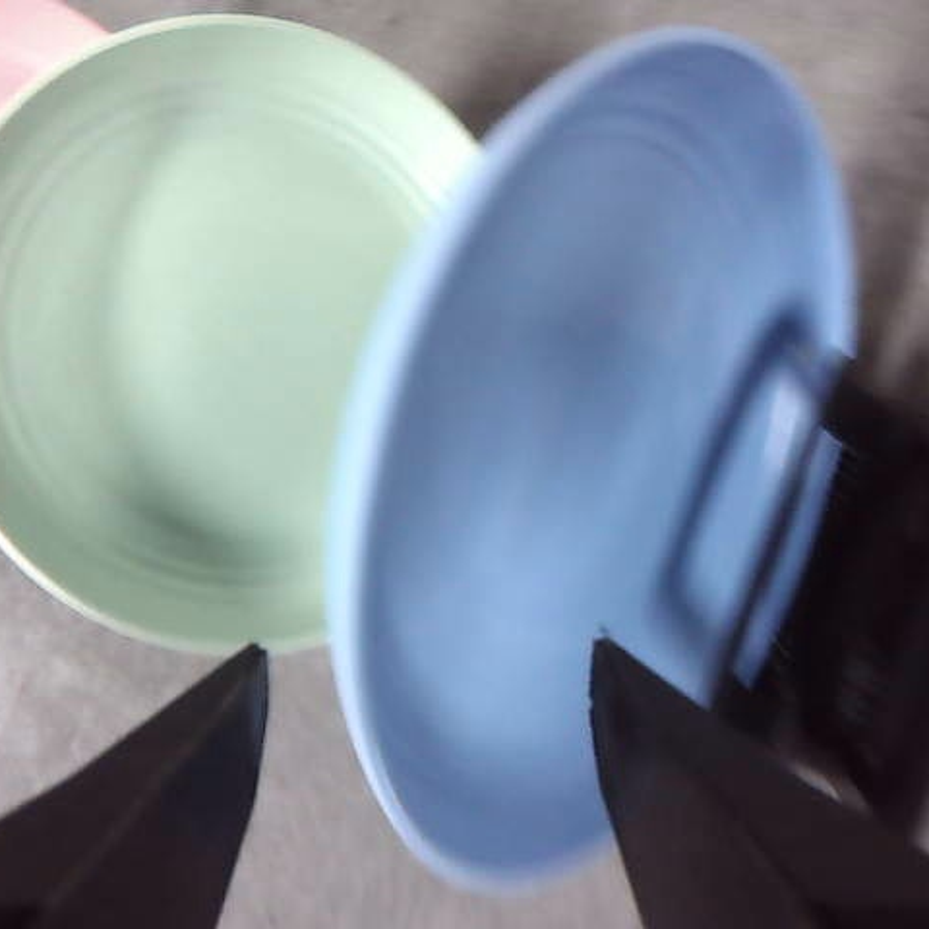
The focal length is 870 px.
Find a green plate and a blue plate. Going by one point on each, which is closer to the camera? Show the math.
Green plate: at (157, 331), depth ~ 29.6 cm
Blue plate: at (602, 465), depth ~ 23.9 cm
Comparison: 23.9 < 29.6
Answer: blue plate
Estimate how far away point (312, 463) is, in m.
0.319
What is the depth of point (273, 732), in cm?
34.7
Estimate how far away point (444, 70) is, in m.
0.382
